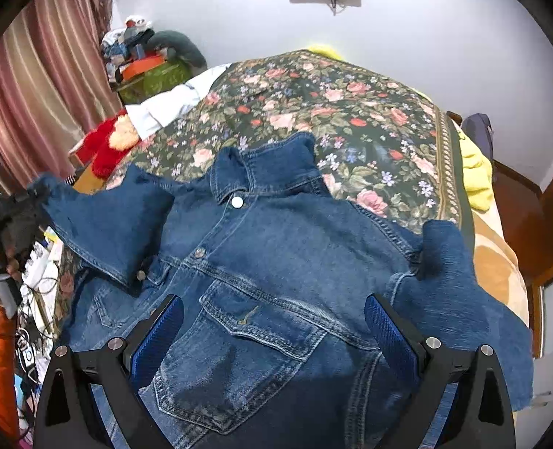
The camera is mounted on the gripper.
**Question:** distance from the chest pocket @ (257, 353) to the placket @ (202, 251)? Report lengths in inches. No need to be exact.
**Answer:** 6 inches

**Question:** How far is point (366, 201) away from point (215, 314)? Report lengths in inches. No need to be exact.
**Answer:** 9 inches

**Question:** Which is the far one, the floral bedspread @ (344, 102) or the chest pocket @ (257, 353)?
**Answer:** The floral bedspread

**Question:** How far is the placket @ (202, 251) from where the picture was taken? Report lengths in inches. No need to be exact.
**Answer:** 11 inches

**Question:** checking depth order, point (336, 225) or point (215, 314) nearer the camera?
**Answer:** Point (215, 314)

